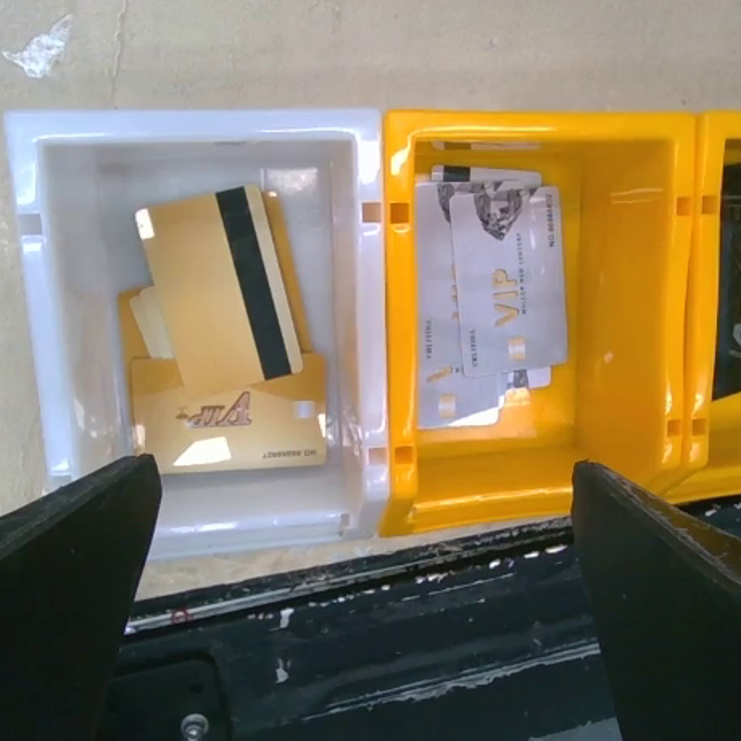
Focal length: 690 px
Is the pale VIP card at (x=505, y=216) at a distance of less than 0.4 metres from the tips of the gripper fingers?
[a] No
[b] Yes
[b]
